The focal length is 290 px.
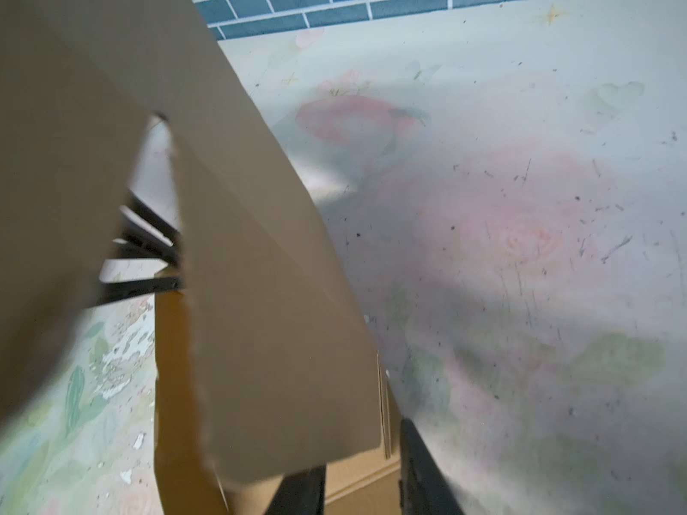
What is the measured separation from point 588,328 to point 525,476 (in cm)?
9.7

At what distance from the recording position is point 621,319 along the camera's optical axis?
179 mm

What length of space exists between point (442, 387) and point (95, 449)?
321mm

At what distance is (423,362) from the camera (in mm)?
208

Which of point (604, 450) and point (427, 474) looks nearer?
point (427, 474)

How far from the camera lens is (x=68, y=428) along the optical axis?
297mm

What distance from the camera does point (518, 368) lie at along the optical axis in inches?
7.34

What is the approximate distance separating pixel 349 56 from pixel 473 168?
26.5 centimetres

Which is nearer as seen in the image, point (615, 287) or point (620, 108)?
point (615, 287)

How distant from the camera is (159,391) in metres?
0.222

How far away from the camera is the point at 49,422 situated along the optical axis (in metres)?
0.310

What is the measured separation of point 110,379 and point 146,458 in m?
0.099

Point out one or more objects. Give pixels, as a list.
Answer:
- box [259,312]

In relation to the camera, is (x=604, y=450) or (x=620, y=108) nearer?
(x=604, y=450)

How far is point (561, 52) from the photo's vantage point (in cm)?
29.5

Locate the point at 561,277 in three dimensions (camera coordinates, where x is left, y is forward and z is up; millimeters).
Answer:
(-158, 202, -14)

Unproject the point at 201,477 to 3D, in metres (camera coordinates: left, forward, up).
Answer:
(0.104, 0.212, -0.151)

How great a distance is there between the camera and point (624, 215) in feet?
0.676
